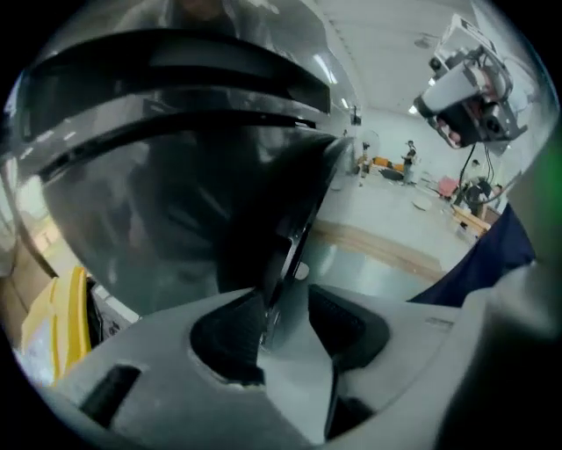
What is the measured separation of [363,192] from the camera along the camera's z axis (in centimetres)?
269.9

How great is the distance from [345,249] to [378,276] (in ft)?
1.162

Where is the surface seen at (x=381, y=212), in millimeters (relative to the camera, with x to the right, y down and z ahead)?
(1644, -188, 1954)

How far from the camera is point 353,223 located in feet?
5.347

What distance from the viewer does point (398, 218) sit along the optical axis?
5.971ft

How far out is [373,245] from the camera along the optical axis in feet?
3.811

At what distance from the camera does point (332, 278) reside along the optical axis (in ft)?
2.754

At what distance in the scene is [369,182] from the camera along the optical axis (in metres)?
3.451

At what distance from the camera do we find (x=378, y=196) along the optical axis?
8.349ft

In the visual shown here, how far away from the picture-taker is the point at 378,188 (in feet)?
9.961

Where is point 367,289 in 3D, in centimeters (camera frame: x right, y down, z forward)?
(56.9, 45.6, 76.8)

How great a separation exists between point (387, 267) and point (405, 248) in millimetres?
553

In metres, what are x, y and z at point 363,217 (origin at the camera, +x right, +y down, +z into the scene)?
(1.167, -0.085, 1.778)

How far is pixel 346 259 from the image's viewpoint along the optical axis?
3.245ft
